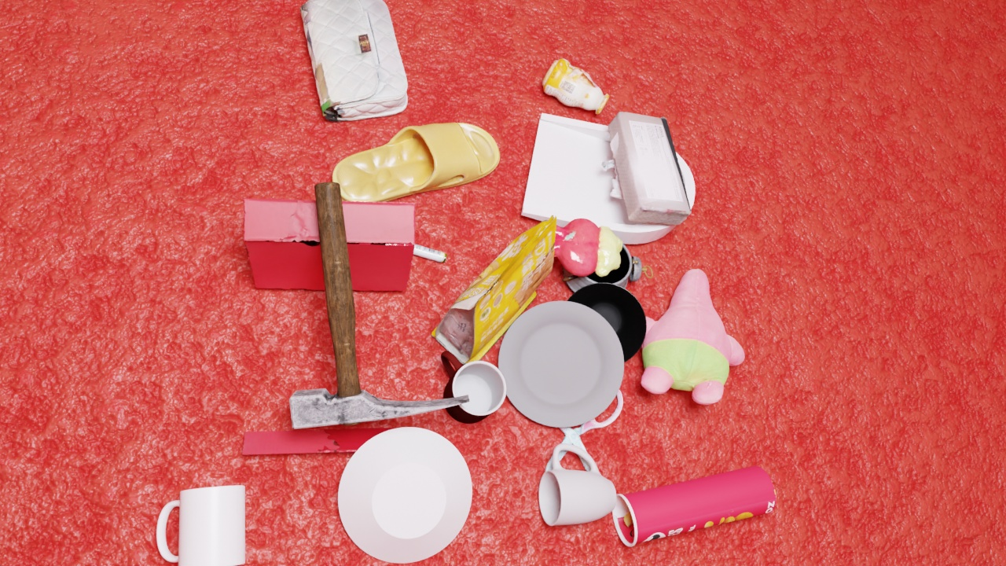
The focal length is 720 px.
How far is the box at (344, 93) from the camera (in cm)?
95.0
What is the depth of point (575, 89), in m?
1.150
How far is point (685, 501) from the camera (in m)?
0.974
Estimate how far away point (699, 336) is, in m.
1.032
